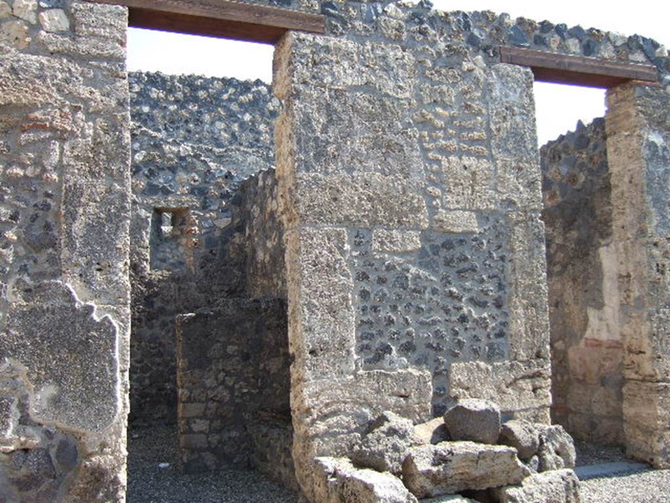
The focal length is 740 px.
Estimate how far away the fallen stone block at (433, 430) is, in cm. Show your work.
Edge pixels: (415, 437), (446, 427)
Real span ≈ 20.5 cm
Span in the image = √((446 − 415)² + (437 − 427)²) = 33 px
Distance = focal length × real span ÷ span in the image = 740 × 20.5 ÷ 33 = 459.7 cm
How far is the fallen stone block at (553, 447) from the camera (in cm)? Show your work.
Edge pixels: (556, 424), (556, 469)
Real span ≈ 29.2 cm
Span in the image = 469 − 424 = 45 px
Distance = focal length × real span ÷ span in the image = 740 × 29.2 ÷ 45 = 480.2 cm
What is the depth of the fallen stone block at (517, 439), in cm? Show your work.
Edge pixels: (522, 419), (522, 459)
Real span ≈ 24.8 cm
Span in the image = 459 − 419 = 40 px
Distance = focal length × real span ÷ span in the image = 740 × 24.8 ÷ 40 = 458.8 cm
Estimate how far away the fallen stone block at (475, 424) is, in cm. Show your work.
Edge pixels: (443, 421), (501, 421)
Real span ≈ 35.2 cm
Span in the image = 501 − 443 = 58 px
Distance = focal length × real span ÷ span in the image = 740 × 35.2 ÷ 58 = 449.1 cm
